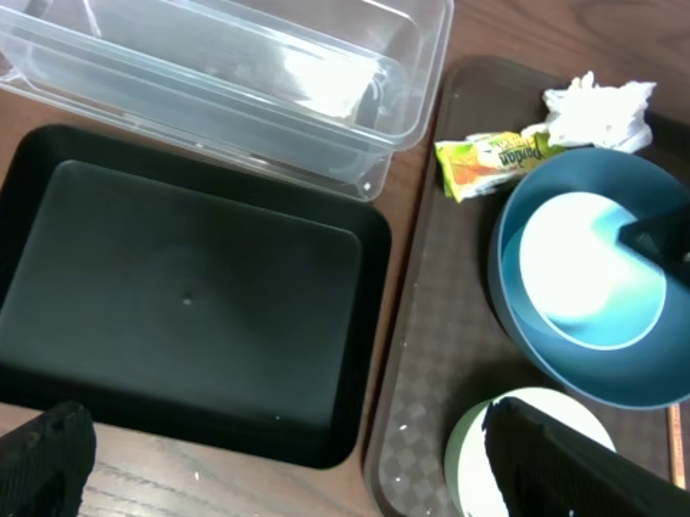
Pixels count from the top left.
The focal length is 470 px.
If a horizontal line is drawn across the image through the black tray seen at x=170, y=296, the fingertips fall below it.
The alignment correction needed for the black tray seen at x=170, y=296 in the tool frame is 3.4 inches left and 4.1 inches down.
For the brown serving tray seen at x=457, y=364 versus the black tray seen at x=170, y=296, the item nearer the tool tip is the black tray.
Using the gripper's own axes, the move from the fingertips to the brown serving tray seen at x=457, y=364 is 5.3 inches right, 6.4 inches down and 8.7 inches forward.
